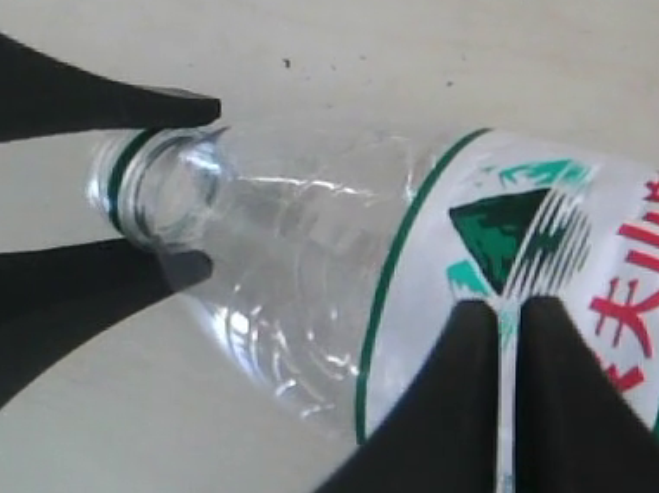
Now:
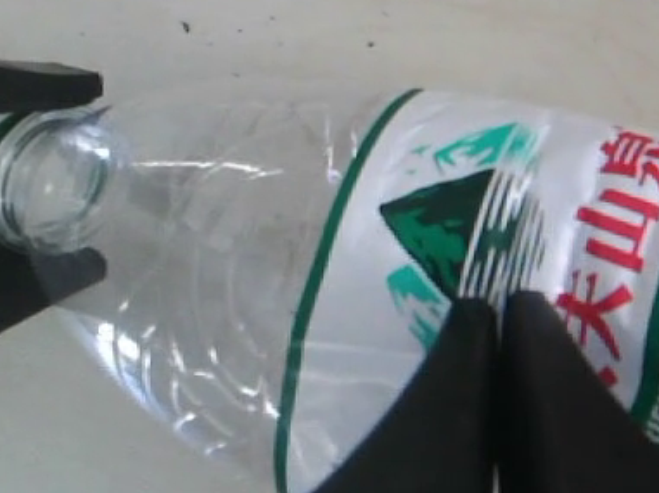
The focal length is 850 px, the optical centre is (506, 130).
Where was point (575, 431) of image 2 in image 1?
on the gripper
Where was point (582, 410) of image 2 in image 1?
on the gripper
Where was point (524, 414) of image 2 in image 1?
on the gripper
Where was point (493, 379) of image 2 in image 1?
on the gripper
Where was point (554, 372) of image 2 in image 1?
on the gripper
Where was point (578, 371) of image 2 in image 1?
on the gripper
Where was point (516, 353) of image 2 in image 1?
on the gripper
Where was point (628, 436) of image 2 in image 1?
on the gripper
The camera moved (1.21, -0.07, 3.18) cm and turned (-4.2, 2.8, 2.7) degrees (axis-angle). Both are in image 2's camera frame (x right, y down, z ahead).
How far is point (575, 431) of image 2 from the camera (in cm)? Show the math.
In image 1: it moves with the camera, so can't triangulate
Estimated depth ≈ 8.2 cm
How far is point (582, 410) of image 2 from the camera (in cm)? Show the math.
In image 1: it moves with the camera, so can't triangulate
Estimated depth ≈ 8.6 cm
